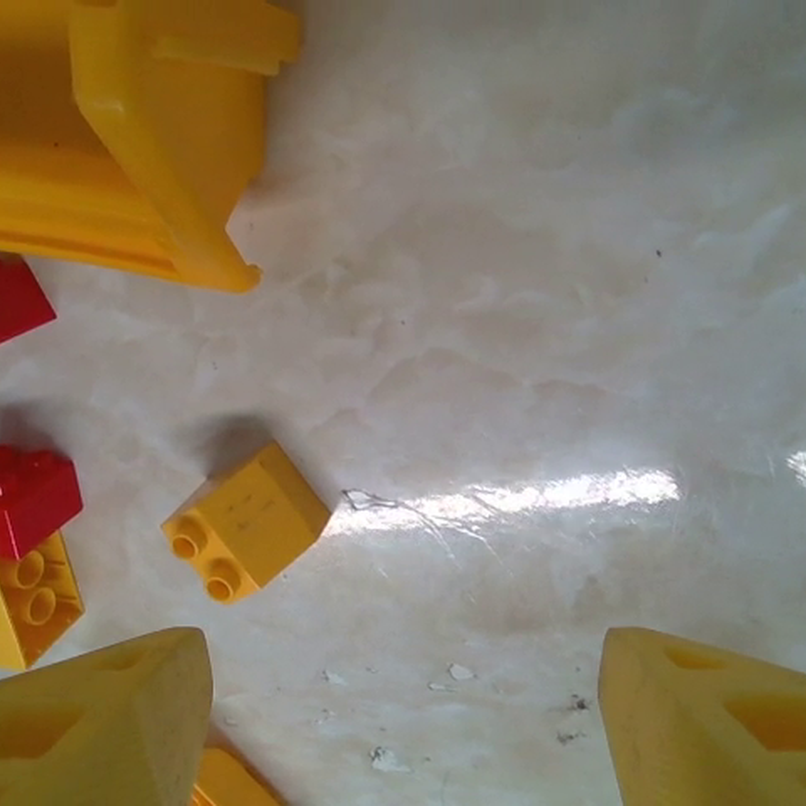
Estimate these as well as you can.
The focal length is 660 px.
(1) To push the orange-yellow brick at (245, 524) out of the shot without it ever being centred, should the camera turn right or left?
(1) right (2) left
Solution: 1
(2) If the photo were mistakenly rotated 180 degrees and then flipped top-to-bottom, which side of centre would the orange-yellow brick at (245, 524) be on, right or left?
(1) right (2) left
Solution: 1
